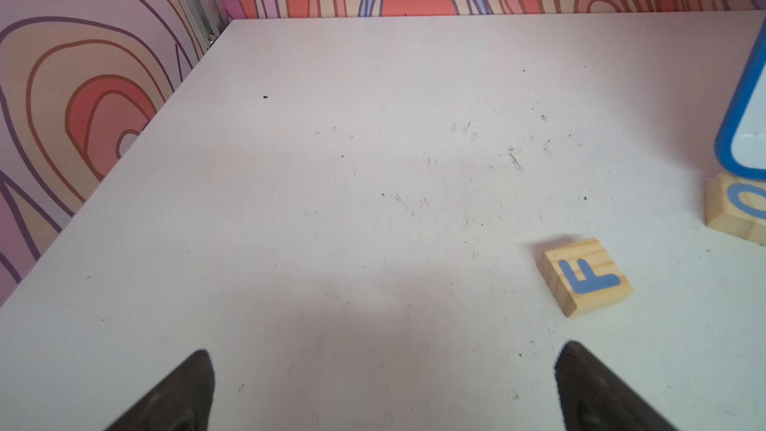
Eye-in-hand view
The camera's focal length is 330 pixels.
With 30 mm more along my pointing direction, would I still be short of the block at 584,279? yes
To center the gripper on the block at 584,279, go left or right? right
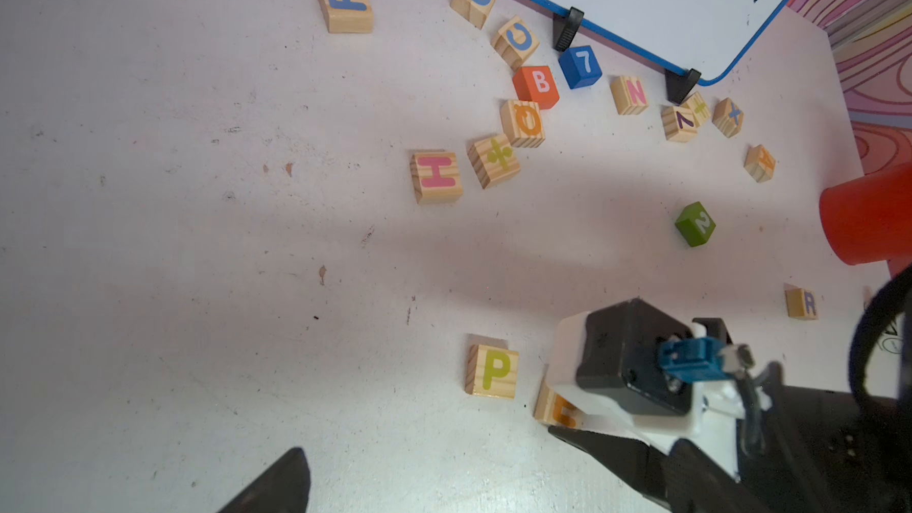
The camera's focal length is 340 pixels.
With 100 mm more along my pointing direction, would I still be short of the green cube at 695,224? yes
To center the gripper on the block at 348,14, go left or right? left
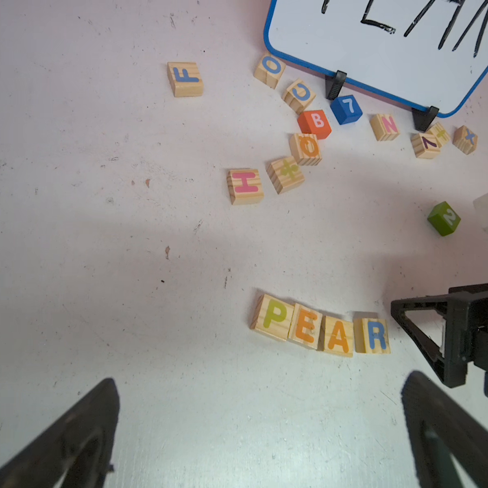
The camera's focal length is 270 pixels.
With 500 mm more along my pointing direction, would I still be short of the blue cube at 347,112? no
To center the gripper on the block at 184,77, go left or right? left
